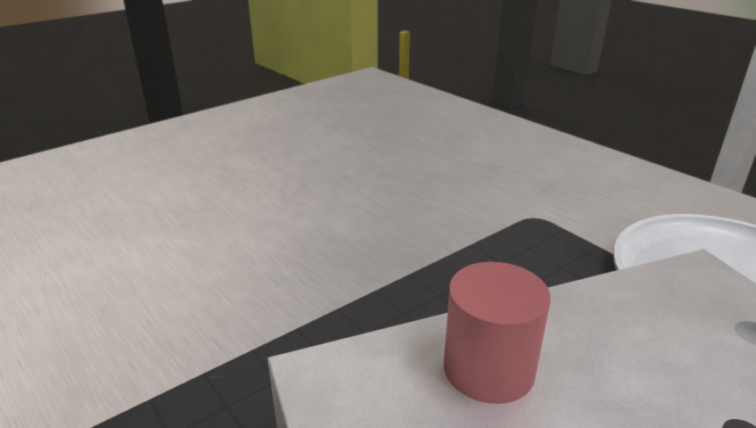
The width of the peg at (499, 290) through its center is 3.0 cm.
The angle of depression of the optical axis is 31°.
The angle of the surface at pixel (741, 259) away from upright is 90°.
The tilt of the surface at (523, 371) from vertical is 0°.
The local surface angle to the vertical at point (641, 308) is 90°.
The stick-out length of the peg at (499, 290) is 3.2 cm.
